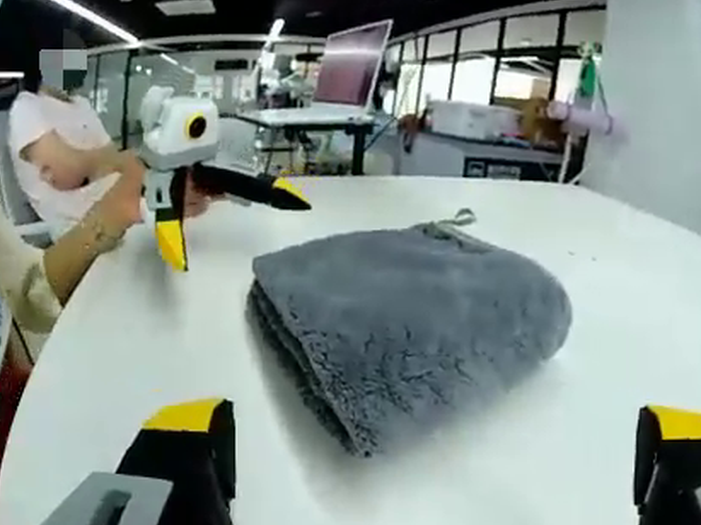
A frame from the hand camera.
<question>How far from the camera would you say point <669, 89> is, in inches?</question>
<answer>around 59.7 inches</answer>
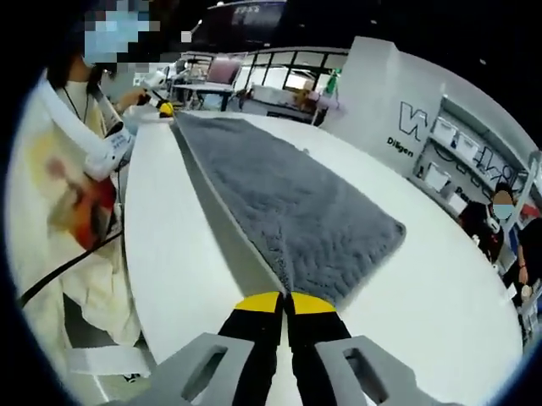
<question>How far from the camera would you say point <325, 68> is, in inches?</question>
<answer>around 117.7 inches</answer>
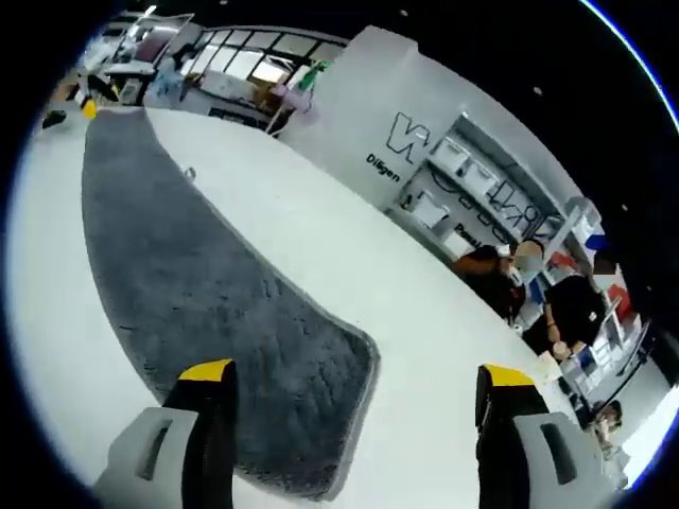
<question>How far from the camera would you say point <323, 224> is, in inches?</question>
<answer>around 16.9 inches</answer>
